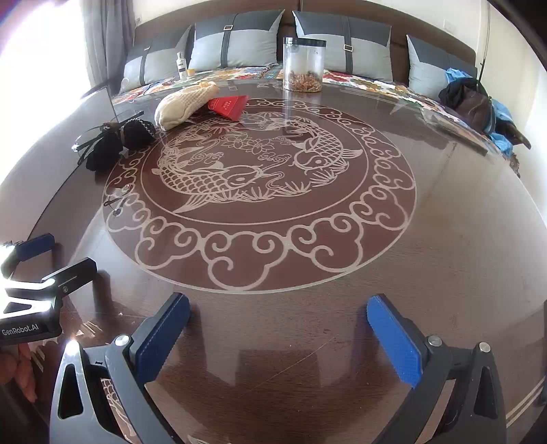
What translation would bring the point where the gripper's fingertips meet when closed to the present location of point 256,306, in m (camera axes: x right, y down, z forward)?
(-0.013, 0.005, -0.014)

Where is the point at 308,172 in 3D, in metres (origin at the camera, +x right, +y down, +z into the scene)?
(0.029, -0.056, 0.185)

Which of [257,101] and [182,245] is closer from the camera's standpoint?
[182,245]

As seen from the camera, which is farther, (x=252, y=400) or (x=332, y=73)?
(x=332, y=73)

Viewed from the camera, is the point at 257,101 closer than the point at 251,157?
No

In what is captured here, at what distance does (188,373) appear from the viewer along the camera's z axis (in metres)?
0.09

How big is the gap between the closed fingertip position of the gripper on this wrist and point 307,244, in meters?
0.04

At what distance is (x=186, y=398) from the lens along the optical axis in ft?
0.26

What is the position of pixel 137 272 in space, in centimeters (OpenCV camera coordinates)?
(-10.0, 2.7, 12.5)

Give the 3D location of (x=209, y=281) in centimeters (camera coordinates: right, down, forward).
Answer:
(-4.1, 2.9, 12.3)

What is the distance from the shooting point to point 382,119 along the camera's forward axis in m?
0.28

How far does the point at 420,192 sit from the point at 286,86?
0.34 metres

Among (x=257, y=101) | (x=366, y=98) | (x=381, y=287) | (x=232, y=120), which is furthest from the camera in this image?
(x=366, y=98)

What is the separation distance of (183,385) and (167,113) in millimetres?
301

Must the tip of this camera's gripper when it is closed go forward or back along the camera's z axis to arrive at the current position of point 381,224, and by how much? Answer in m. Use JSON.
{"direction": "forward", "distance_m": 0.021}

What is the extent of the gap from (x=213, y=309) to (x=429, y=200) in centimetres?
21.2

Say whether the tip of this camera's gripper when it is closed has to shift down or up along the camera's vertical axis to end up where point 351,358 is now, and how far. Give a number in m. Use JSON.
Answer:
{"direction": "down", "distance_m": 0.032}

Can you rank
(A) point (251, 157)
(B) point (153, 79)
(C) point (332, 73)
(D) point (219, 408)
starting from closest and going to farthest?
(D) point (219, 408) < (A) point (251, 157) < (C) point (332, 73) < (B) point (153, 79)

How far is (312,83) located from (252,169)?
30.0cm

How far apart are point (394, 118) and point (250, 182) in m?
0.30

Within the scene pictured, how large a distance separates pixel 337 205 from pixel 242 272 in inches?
3.50

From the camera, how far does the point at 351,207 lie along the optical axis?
0.523 feet

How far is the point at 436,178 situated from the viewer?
7.56 inches

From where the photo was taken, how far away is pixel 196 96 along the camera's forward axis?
0.23m

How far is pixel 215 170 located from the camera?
18.7 cm

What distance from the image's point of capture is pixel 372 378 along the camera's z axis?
87 mm

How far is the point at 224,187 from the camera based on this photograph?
0.17m
